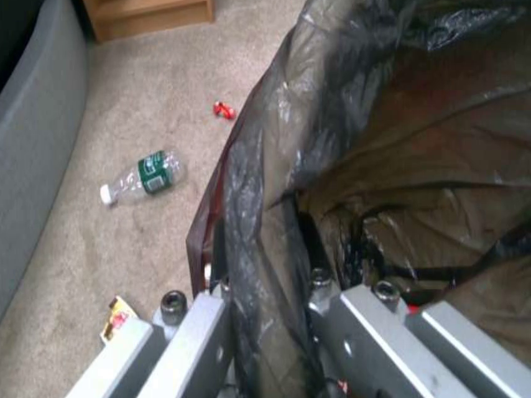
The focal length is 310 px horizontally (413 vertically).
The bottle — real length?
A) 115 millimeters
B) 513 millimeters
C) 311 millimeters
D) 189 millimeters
D) 189 millimeters
